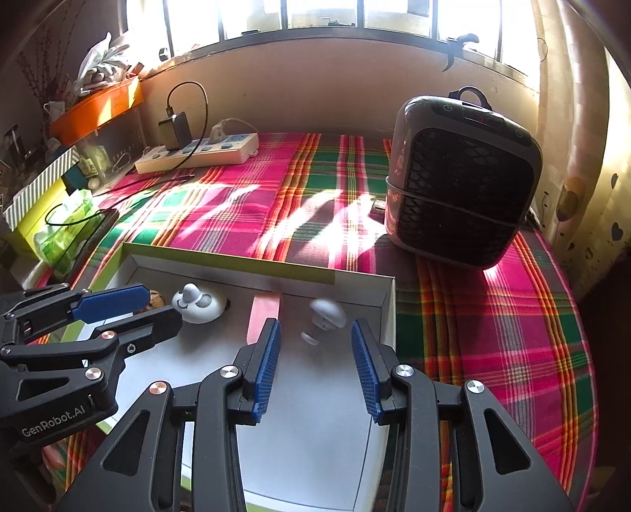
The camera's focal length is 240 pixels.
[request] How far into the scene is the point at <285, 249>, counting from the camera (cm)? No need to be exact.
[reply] Estimated at 21 centimeters.
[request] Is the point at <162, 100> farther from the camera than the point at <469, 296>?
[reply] Yes
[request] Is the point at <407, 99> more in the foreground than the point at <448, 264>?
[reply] No
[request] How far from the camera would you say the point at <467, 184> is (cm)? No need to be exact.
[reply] That's 13 centimeters.
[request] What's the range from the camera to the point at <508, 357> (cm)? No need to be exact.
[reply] Around 13 centimeters.
